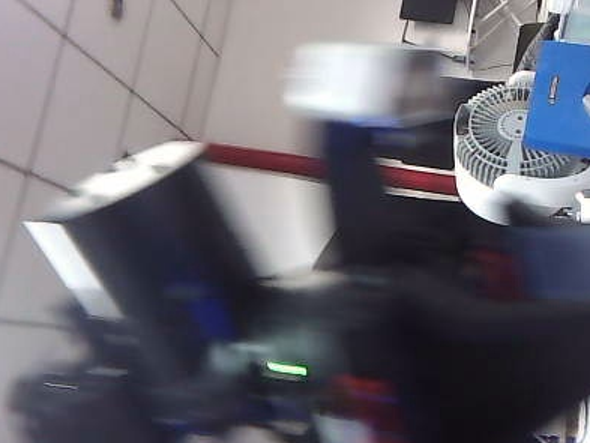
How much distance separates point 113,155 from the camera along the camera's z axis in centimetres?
330.4

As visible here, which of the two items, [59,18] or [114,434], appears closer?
[114,434]

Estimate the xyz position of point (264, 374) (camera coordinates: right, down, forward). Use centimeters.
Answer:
(-1.1, 5.4, 24.4)

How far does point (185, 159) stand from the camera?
0.257 m

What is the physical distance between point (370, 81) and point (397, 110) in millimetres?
17

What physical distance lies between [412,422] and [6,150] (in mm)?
2728

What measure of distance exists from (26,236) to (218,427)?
2.749 m

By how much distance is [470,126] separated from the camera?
1028 mm

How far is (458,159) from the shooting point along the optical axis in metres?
1.050

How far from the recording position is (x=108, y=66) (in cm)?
317.0

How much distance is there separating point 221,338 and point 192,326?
0.44 inches

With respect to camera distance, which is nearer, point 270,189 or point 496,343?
point 496,343

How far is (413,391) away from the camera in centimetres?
17.6

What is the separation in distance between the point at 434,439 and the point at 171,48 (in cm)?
366.2

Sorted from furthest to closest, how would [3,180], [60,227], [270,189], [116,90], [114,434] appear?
[270,189], [116,90], [3,180], [114,434], [60,227]

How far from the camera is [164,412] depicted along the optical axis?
0.273 m

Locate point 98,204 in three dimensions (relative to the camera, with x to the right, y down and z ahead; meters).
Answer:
(-0.065, -0.005, 0.238)

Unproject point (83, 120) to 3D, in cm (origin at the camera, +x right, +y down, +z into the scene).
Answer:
(-89.4, -42.8, 306.6)

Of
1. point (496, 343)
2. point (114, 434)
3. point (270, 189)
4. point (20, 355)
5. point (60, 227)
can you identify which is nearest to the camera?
point (496, 343)

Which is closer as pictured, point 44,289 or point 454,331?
point 454,331

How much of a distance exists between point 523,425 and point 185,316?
127 millimetres

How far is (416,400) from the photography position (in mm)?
176

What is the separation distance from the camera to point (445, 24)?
143.85 inches
